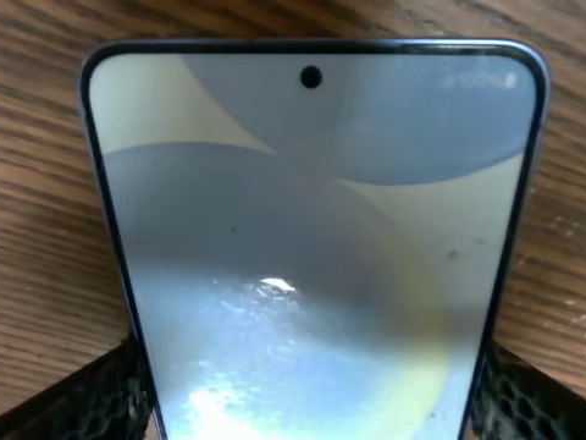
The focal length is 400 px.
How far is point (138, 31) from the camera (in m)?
0.066
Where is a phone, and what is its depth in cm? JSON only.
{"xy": [314, 164], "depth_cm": 6.5}
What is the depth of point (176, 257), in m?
0.074
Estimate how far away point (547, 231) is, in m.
0.082
